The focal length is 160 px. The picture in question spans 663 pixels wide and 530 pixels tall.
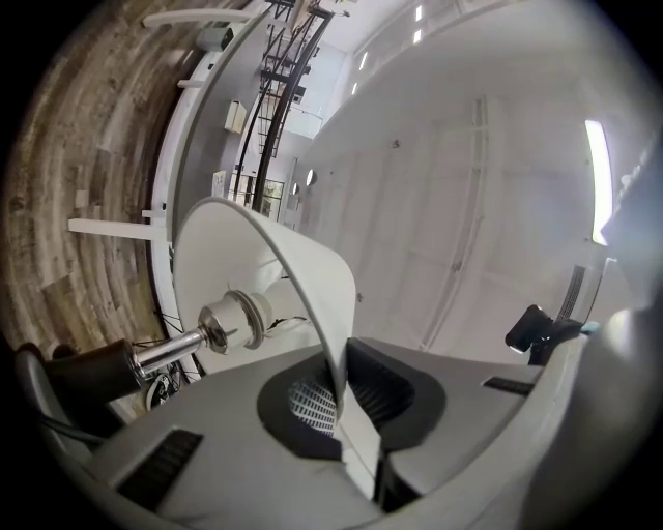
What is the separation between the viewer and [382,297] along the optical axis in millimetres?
2910

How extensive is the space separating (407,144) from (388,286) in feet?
8.767

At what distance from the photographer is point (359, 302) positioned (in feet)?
11.146

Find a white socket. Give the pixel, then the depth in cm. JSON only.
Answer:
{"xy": [232, 320], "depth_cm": 11.5}

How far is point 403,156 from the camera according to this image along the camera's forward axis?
7.884ft

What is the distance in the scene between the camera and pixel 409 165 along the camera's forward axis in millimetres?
2333

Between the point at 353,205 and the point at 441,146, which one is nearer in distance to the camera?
the point at 441,146

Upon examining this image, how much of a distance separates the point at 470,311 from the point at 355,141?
4.361m

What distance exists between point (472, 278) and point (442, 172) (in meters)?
1.607

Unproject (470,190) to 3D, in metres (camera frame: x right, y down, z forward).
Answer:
(1.806, -0.977, 1.592)

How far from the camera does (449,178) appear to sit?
182.1cm

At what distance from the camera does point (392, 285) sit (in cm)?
273.8

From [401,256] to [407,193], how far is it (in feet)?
3.638

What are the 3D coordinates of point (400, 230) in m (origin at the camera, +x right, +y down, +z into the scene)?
(1.134, -0.588, 2.595)

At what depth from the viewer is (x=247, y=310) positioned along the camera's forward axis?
12.4cm

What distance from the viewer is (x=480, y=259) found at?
155.3cm

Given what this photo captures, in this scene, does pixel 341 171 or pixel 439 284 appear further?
pixel 341 171

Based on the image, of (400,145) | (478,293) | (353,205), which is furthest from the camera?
(353,205)
